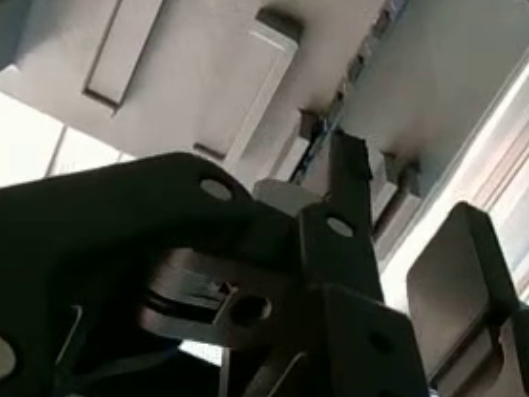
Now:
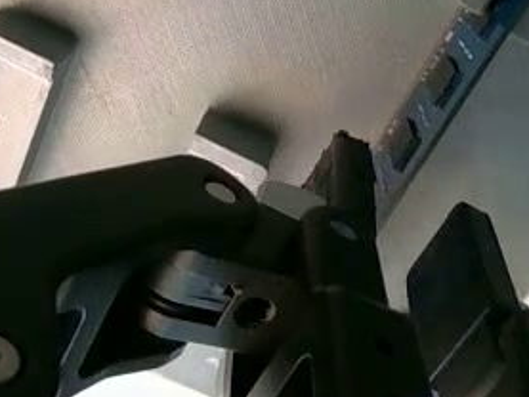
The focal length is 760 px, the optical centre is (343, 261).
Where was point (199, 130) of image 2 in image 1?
[254, 22]
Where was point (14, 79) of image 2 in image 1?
out of view
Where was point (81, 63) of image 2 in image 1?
out of view
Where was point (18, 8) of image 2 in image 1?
out of view
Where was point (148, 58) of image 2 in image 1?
out of view
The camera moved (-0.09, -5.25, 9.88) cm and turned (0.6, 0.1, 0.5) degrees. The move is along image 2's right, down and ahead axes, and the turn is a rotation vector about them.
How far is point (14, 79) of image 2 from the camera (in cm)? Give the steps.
Match in image 1: out of view, so can't triangulate
Depth by eye ≈ 15.3 cm
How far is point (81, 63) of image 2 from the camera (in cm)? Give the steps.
Match in image 1: out of view, so can't triangulate
Depth by eye ≈ 16.1 cm
